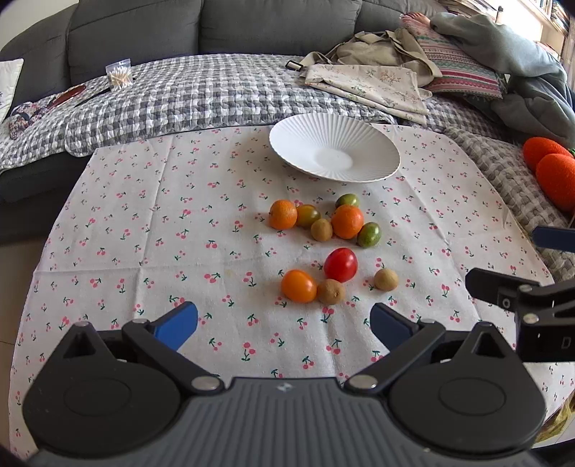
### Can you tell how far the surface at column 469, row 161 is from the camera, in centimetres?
about 44.4cm

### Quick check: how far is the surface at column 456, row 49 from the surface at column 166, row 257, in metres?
about 0.966m

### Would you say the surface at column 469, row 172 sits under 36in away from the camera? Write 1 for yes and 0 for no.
1

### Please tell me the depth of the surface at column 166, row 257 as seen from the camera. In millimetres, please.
about 296mm

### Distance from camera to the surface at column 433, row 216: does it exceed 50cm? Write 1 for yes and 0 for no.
0

